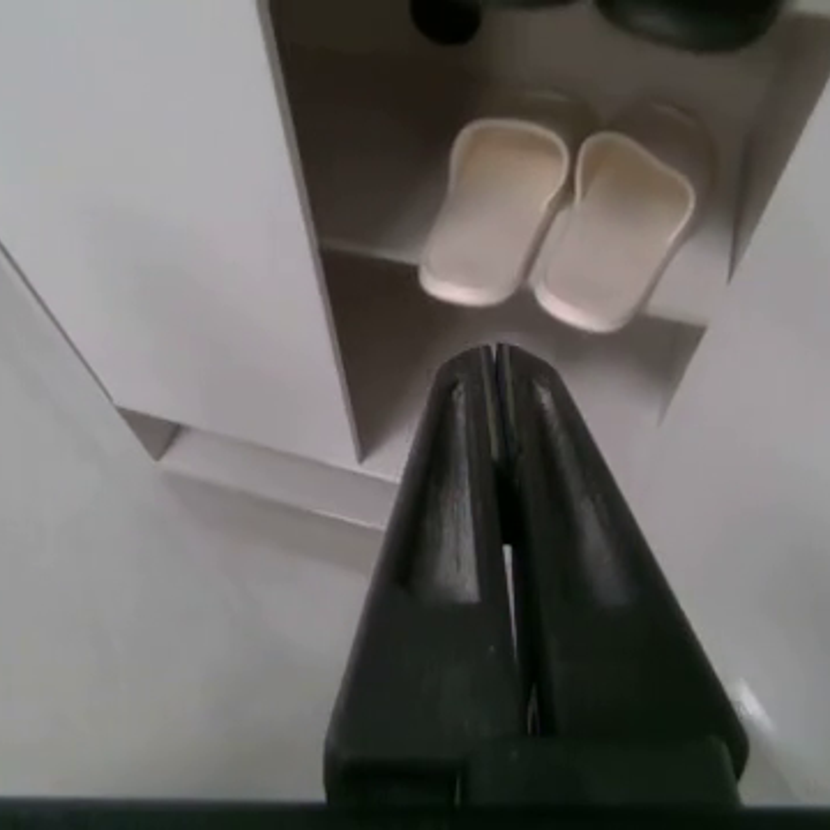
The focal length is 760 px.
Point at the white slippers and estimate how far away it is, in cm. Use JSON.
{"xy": [612, 227], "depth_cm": 56.0}
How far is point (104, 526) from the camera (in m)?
0.878
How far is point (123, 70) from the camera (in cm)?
39.8
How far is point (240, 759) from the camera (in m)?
0.757
